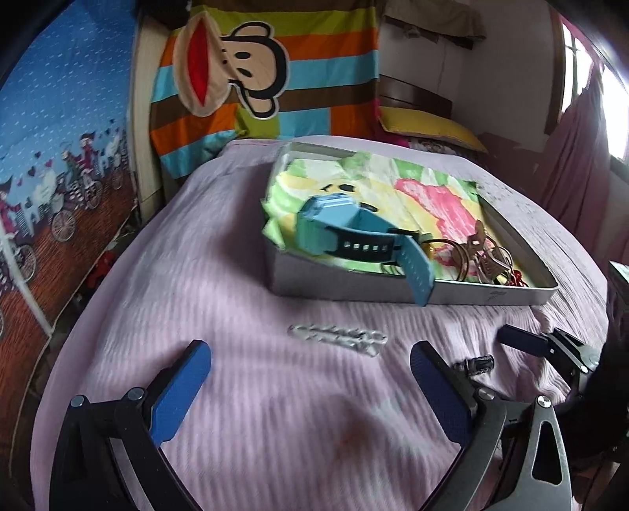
The camera sees pixel (x=257, y=298) at a depth of one hundred forty millimetres.
The estimated distance from pixel (x=416, y=179) to pixel (x=257, y=298) is three hundred sixteen millimetres.
Depth-wise, pixel (x=170, y=98) exceeds pixel (x=415, y=387) by six hundred eighty-nine millimetres.
The range from the camera to pixel (x=433, y=312) is one hundred sixty-three millimetres.
The range from the camera to pixel (x=173, y=338) is one hundred three millimetres.
The distance of pixel (x=170, y=98) from pixel (x=415, y=387) is about one thousand three hundred eighty-eight millimetres.
Measured from the camera, pixel (x=454, y=359) is one hundred thirty-seven millimetres away.
From the lens, pixel (x=416, y=179) is about three hundred twenty-nine millimetres away.
